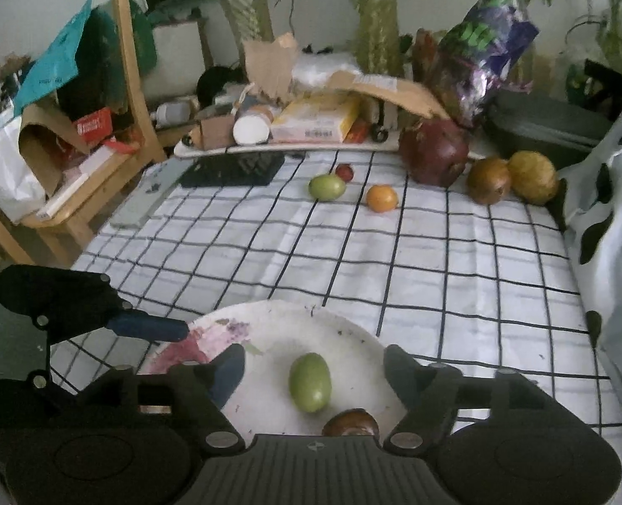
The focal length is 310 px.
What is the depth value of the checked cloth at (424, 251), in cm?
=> Roughly 26.2 centimetres
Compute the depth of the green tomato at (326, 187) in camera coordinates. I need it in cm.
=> Roughly 32.2 centimetres
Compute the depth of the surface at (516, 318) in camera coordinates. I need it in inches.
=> Roughly 7.9 inches
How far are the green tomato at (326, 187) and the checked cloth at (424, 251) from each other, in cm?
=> Roughly 12.2 centimetres
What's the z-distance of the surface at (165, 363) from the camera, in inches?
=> Roughly 7.9 inches
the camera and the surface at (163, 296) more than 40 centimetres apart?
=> No
